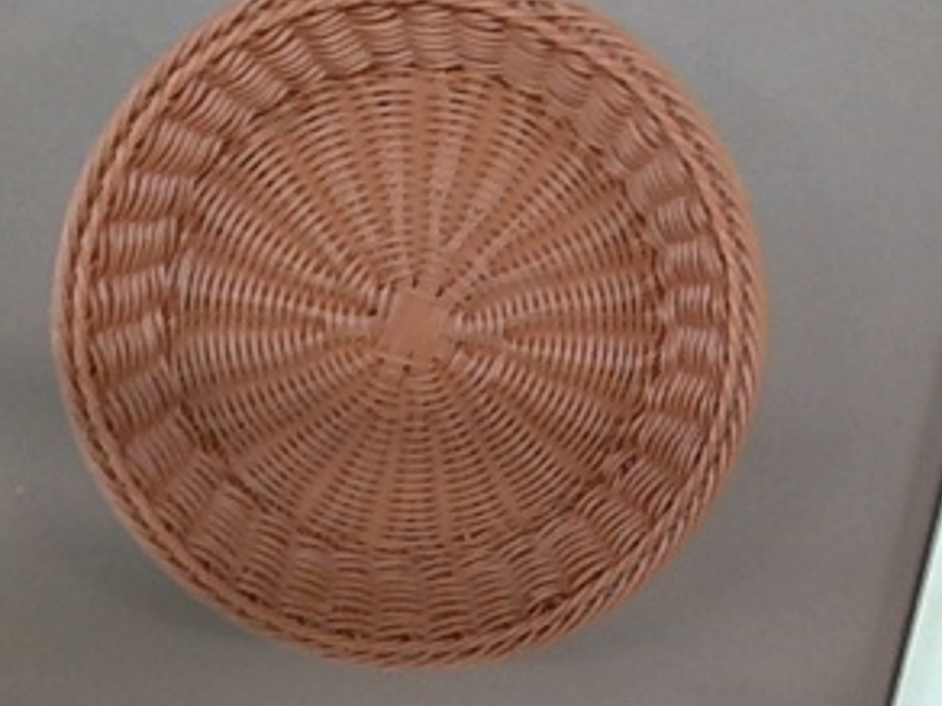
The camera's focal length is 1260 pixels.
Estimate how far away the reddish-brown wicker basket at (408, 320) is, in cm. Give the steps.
Physical span ≈ 29.0 cm
Edges: (56, 312), (762, 312)
Span in the image = 762 - 56 = 706 px
Distance = focal length × physical span / span in the image = 1260 × 29.0 / 706 = 51.8 cm
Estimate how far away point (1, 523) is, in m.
0.584
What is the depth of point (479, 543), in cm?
58.7
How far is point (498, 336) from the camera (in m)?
0.557
